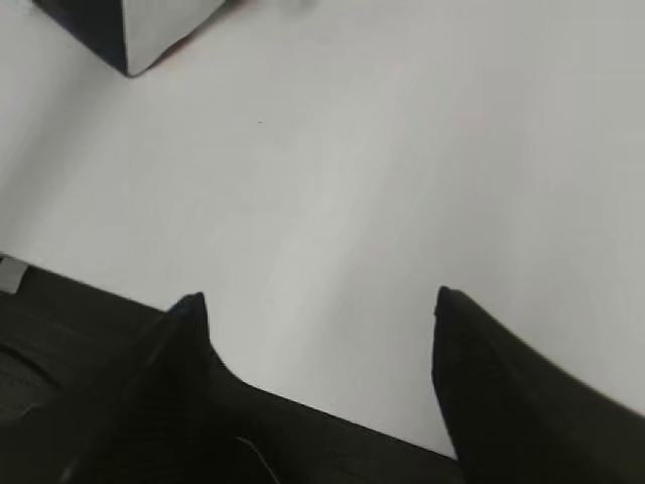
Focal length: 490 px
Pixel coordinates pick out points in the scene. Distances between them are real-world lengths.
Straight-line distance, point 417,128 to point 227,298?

Roughly 18.4 centimeters

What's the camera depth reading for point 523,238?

Roughly 33.4 centimeters

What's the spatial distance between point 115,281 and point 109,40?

Roughly 18.2 centimeters

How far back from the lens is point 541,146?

Roughly 35.5 centimeters

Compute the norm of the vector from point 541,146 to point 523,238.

Roughly 7.2 centimeters

